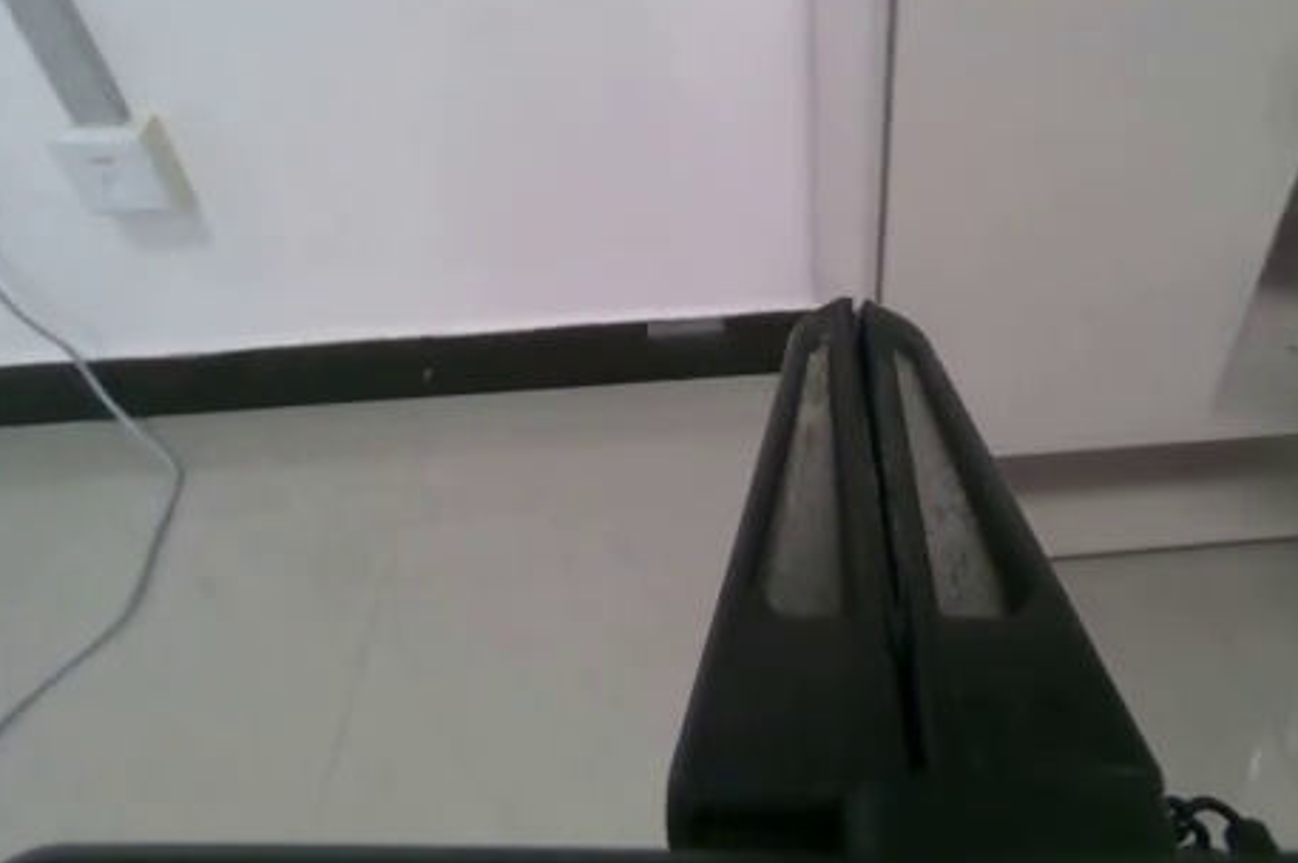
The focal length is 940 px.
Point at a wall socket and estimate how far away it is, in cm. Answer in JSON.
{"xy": [120, 163], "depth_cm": 62.5}
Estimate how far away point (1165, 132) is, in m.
0.44
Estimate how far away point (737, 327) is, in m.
0.77
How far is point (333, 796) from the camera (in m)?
0.55
